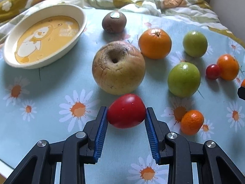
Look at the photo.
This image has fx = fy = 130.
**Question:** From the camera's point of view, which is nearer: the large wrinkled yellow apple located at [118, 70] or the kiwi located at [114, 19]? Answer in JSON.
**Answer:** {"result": "large wrinkled yellow apple"}

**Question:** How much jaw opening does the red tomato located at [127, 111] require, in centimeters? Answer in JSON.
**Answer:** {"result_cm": 3.4}

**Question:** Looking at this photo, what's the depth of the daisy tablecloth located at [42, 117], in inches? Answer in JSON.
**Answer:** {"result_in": 6.4}

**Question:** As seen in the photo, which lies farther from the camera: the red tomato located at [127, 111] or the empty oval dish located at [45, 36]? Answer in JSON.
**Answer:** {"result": "empty oval dish"}

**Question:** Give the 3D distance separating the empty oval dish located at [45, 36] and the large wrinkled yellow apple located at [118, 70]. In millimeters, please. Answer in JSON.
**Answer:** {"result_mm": 213}

